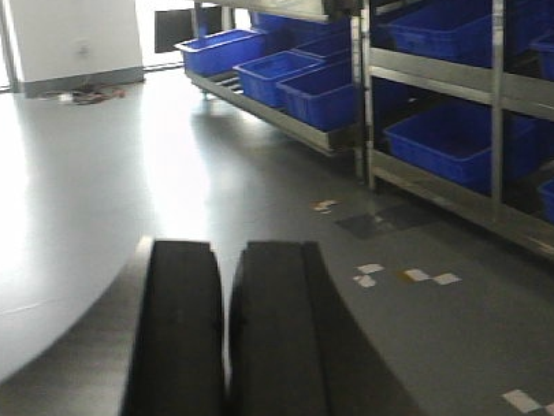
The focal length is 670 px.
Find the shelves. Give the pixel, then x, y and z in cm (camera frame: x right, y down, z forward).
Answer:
[365, 2], at (32.4, -74.6, 243.4)

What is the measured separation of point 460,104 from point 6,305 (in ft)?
5.65

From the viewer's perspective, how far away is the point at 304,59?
3.45m

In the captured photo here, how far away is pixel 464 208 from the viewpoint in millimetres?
2259

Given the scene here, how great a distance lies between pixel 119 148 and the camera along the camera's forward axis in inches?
134.83

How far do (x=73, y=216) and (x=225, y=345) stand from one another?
8.590 ft

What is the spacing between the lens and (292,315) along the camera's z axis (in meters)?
0.09

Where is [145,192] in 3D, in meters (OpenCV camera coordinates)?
(-0.550, -0.064, 2.810)

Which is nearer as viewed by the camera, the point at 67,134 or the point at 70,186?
the point at 70,186

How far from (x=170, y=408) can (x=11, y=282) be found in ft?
7.21

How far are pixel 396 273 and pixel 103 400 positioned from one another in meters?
2.08

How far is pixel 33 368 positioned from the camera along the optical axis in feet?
0.27

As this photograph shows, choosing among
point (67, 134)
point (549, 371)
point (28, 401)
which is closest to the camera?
point (28, 401)

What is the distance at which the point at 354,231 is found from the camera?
2.40 metres

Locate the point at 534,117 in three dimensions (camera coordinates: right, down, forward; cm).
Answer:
(71.9, -26.1, 198.1)

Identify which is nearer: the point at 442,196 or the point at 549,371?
the point at 549,371

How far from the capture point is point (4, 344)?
1.79 metres

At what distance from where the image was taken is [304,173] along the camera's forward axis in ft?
9.68
